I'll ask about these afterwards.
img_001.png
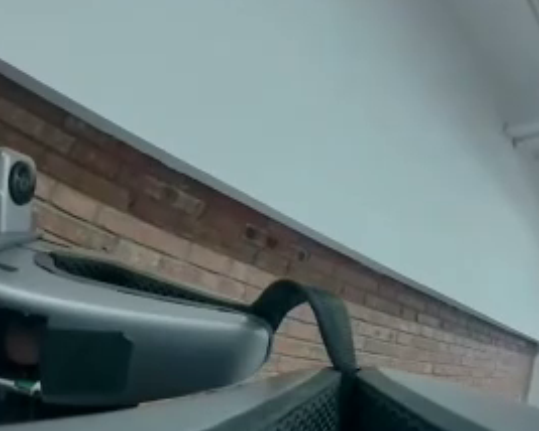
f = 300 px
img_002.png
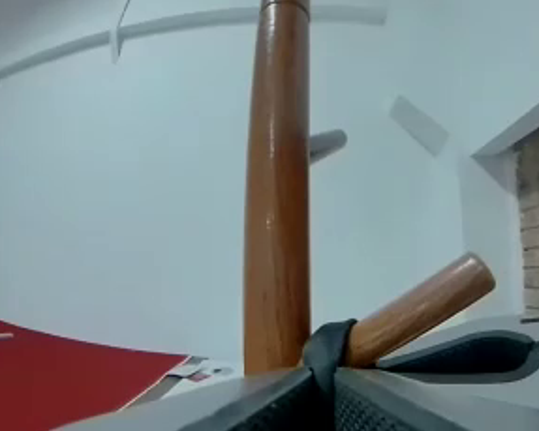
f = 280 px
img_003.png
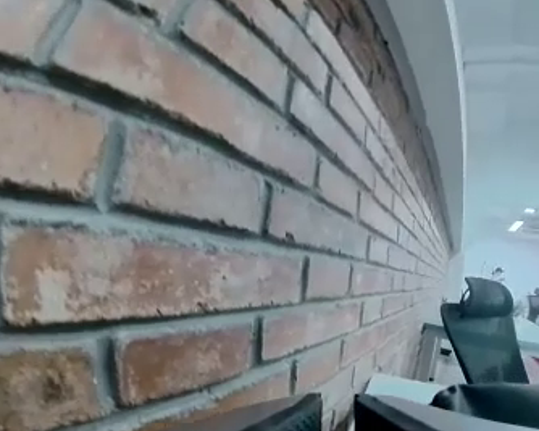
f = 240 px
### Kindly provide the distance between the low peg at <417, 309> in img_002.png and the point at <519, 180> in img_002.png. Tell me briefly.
About 86.0cm apart.

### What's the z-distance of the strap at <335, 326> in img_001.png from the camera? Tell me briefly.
10.0cm, roughly.

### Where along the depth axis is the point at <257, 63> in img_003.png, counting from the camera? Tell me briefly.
20.4cm, roughly.

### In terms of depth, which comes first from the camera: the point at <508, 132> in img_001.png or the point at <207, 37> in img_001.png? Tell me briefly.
The point at <207, 37> in img_001.png, it seems.

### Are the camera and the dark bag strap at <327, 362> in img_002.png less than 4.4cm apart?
no

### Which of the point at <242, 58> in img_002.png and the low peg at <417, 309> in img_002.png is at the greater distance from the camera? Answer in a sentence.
The point at <242, 58> in img_002.png sits farther back.

